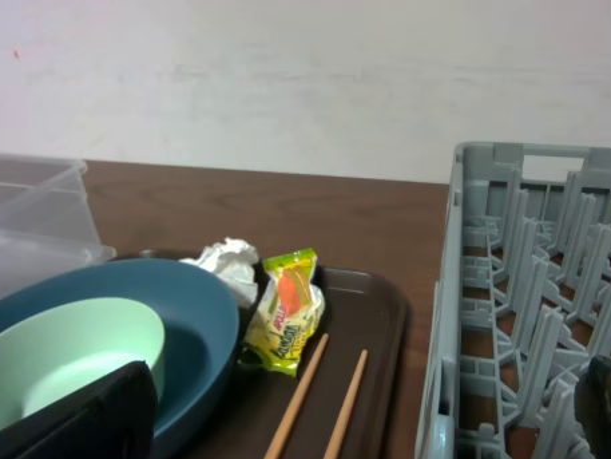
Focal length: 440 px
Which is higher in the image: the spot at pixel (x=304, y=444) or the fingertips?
the fingertips

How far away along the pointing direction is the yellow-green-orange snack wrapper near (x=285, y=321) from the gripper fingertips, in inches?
8.7 in

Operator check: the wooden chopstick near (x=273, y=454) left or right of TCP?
left

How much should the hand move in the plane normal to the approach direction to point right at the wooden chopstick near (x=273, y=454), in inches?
2.0 in to the left; 5.9 in down

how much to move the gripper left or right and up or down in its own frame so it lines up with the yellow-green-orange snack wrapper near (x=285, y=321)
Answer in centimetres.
6.1 cm to the left; 13.6 cm down

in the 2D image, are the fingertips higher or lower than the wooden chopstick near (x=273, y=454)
higher

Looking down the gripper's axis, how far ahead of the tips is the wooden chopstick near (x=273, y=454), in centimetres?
10.7 cm

